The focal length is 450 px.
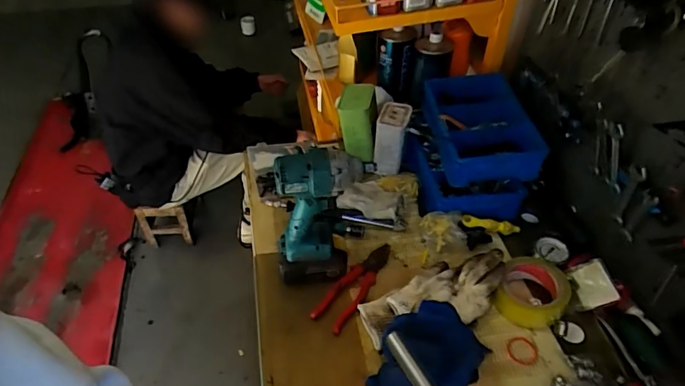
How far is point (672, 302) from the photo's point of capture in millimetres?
672

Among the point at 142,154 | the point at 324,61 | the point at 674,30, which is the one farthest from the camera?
the point at 142,154

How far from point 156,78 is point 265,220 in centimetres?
72.4

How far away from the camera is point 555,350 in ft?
2.281

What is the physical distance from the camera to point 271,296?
749 mm

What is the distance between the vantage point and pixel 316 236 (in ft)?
2.380

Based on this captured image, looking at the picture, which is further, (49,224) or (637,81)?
(49,224)

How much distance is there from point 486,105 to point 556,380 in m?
0.519

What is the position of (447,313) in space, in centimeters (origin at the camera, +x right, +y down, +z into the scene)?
(15.1, 17.5, 66.1)

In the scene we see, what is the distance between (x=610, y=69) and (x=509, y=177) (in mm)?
235

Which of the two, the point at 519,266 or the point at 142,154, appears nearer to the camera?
the point at 519,266

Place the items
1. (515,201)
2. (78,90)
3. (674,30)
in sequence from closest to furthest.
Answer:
1. (674,30)
2. (515,201)
3. (78,90)

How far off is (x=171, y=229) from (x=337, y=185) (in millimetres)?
1301

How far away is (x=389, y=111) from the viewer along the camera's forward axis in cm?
90.5

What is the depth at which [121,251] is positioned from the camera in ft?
5.850

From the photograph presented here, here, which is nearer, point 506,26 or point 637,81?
point 637,81

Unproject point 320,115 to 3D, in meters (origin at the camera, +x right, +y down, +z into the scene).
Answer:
(-0.075, -0.254, 1.511)

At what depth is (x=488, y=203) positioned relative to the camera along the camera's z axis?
838 mm

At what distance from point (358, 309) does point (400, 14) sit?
0.562 m

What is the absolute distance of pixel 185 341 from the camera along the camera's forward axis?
1562mm

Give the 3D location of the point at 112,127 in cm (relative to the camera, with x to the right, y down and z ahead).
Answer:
(-74.8, -21.3, 144.0)

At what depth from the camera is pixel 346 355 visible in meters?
0.664

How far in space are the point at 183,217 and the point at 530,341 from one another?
4.408 ft
